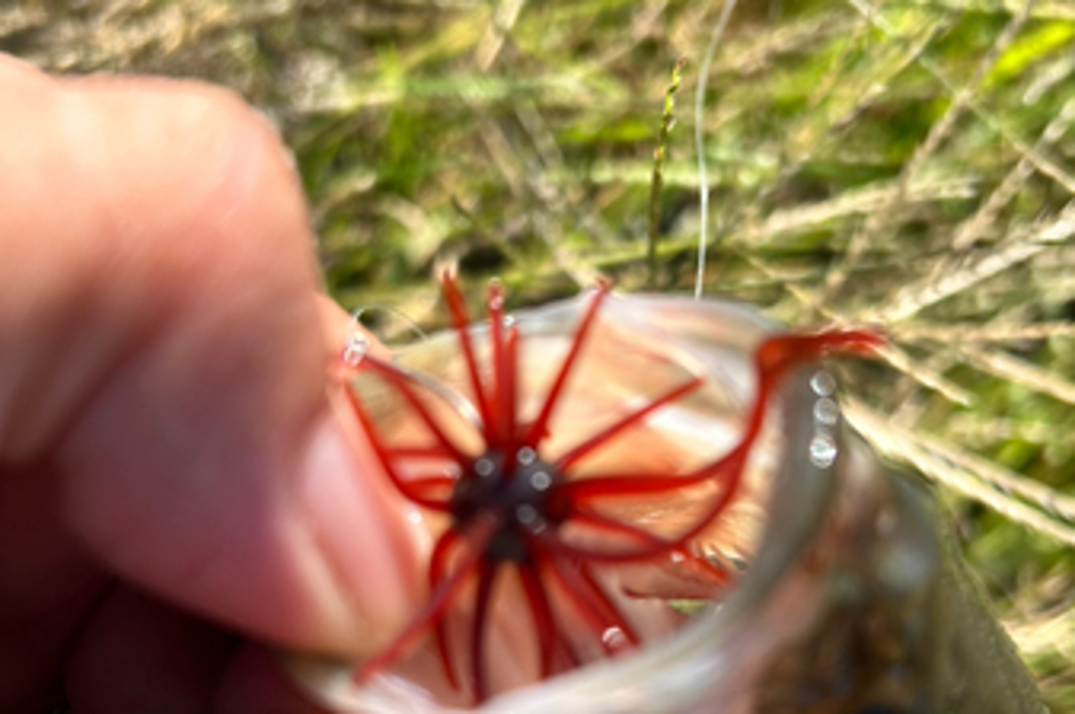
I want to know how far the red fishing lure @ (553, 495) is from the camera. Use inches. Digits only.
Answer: 6.3
